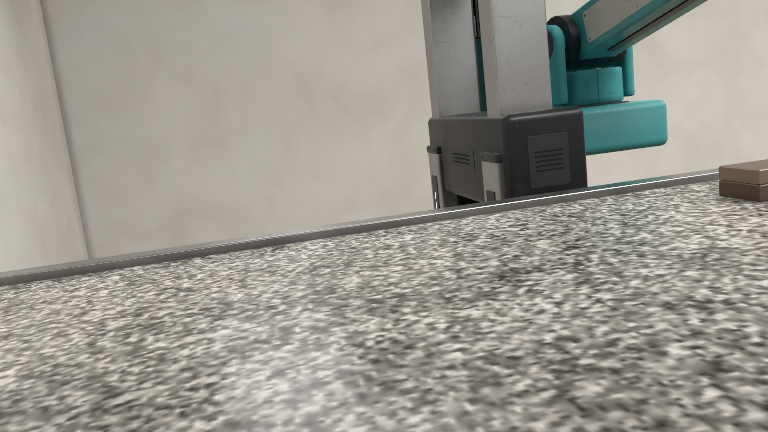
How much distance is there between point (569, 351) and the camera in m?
0.348

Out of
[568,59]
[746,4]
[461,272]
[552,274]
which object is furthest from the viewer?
[746,4]

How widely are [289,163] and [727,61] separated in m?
2.663

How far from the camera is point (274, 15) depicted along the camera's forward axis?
3.310 m

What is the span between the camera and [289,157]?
3.424m

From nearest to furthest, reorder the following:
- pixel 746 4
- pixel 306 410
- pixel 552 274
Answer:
pixel 306 410 → pixel 552 274 → pixel 746 4

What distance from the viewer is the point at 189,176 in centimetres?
333.1

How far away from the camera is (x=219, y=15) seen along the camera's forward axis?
325.5 centimetres

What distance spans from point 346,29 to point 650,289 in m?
3.153

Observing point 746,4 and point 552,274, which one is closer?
point 552,274

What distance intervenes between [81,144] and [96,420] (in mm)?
3203

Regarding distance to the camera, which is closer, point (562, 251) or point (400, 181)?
point (562, 251)

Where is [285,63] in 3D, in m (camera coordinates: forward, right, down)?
(3.354, -0.506, -0.783)

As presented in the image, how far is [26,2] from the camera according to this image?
2.868 m

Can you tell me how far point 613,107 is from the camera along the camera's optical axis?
1.238m

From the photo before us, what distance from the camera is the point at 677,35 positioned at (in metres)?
3.797

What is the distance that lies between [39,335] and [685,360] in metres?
0.438

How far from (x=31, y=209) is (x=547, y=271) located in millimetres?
2535

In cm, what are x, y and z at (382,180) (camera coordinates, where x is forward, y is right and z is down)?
(354.6, -0.8, -19.3)

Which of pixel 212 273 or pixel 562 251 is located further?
pixel 212 273

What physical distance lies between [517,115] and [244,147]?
2.474m

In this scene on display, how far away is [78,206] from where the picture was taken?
10.614 feet

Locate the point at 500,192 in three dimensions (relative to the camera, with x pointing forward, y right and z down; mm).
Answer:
(1119, 200, -40)
